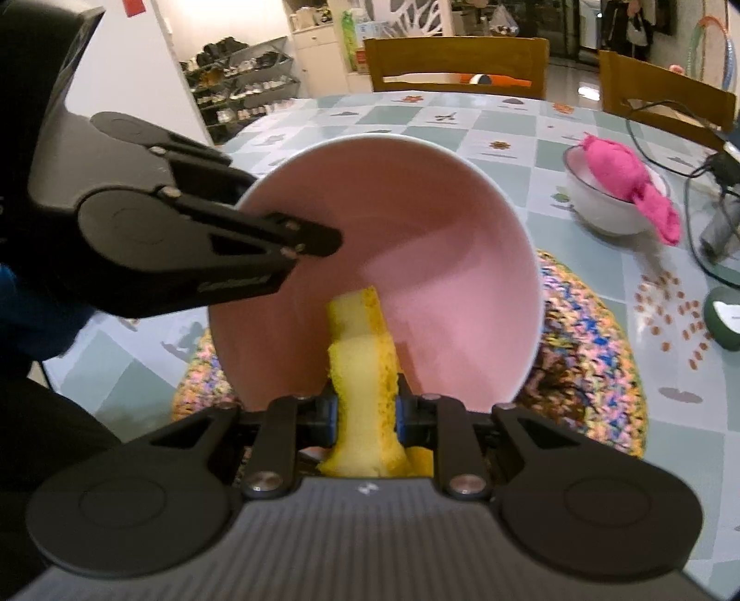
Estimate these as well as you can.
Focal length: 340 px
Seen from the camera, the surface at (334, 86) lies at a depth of 232.8 cm.
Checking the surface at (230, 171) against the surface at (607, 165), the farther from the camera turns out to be the surface at (607, 165).
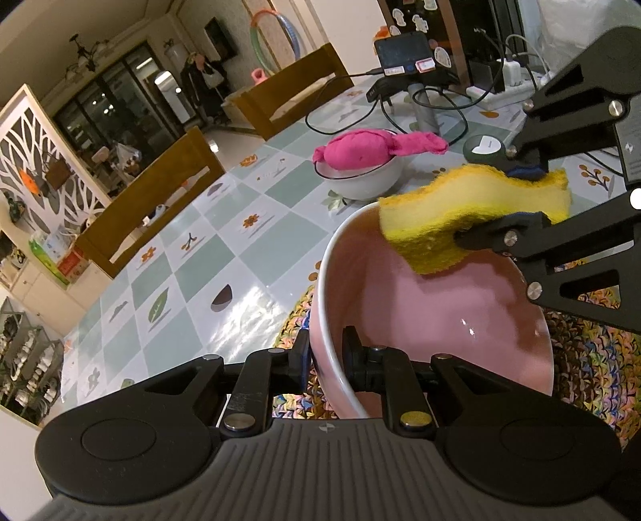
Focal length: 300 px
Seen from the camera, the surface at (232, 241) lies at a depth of 44.2 cm.
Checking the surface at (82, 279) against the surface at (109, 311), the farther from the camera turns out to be the surface at (82, 279).
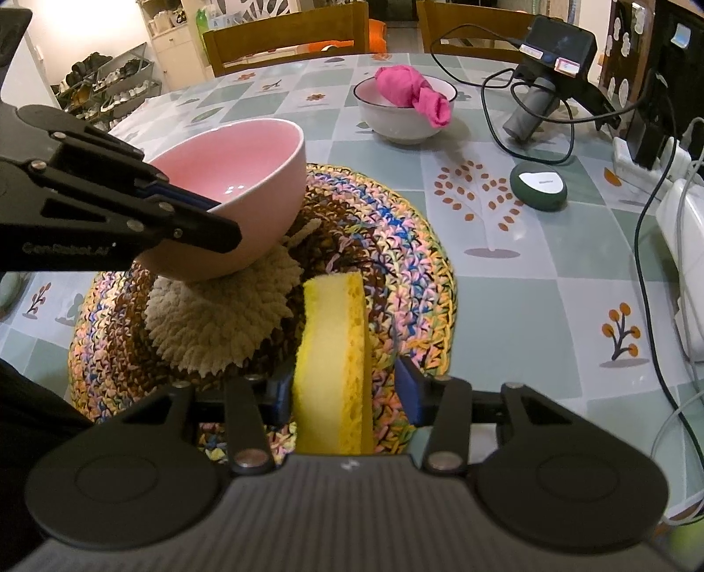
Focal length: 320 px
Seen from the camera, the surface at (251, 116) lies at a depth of 44.4 cm.
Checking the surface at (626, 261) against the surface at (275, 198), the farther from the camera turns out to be the surface at (626, 261).
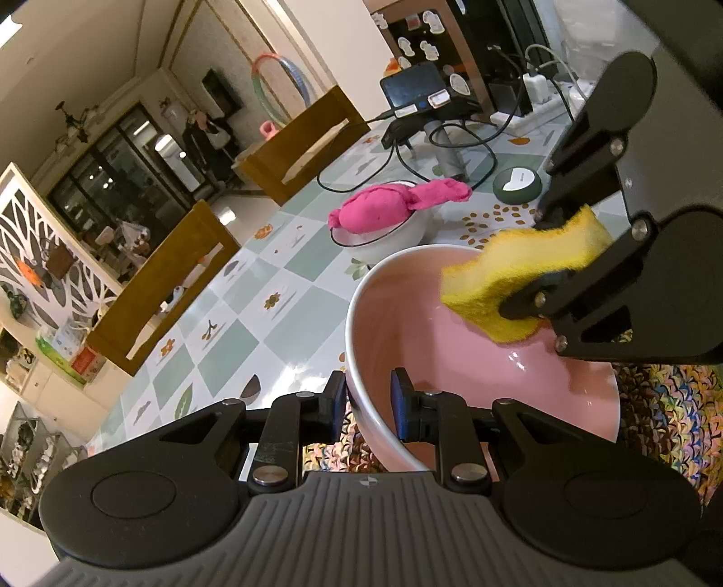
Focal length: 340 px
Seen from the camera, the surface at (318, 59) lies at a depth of 103.8 cm.
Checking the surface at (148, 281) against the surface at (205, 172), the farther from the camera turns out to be the surface at (205, 172).
